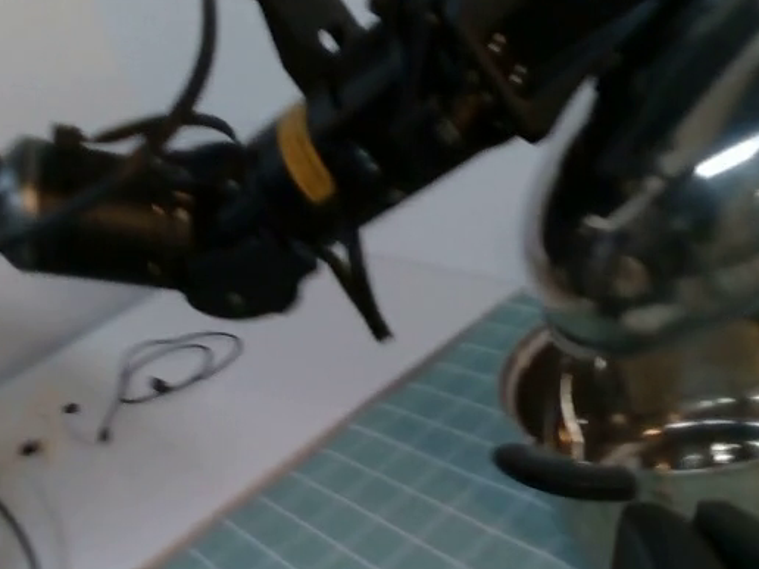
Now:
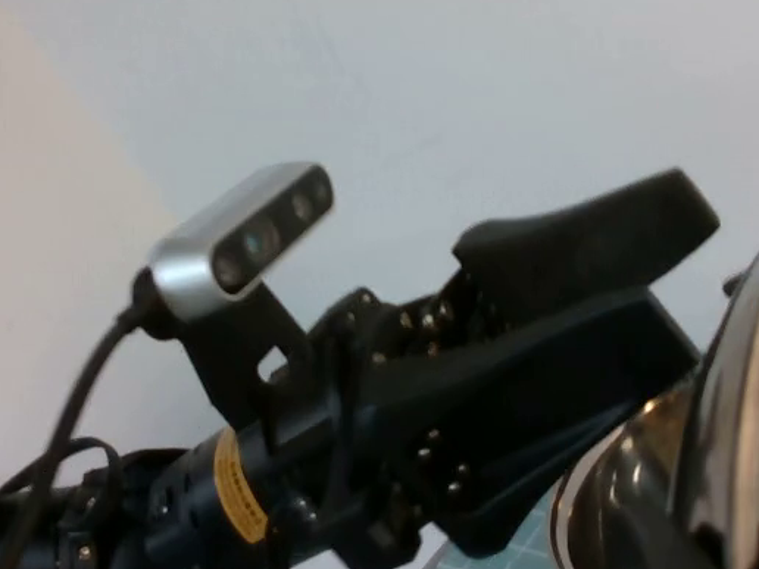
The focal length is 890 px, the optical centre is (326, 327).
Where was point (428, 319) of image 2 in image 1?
moved
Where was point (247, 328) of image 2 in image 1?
moved
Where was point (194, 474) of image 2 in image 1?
moved
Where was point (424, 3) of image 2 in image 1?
out of view
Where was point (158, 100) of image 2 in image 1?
out of view
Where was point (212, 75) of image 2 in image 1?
out of view
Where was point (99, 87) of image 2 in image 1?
out of view
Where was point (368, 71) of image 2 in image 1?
out of view
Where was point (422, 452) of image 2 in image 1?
moved
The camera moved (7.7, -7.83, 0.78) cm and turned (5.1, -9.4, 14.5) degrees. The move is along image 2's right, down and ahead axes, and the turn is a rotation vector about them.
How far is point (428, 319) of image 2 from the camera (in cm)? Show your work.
In image 1: it moved, so can't triangulate
Depth ≈ 26.8 cm
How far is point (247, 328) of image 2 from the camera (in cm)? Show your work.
In image 1: it moved, so can't triangulate
Depth ≈ 28.3 cm
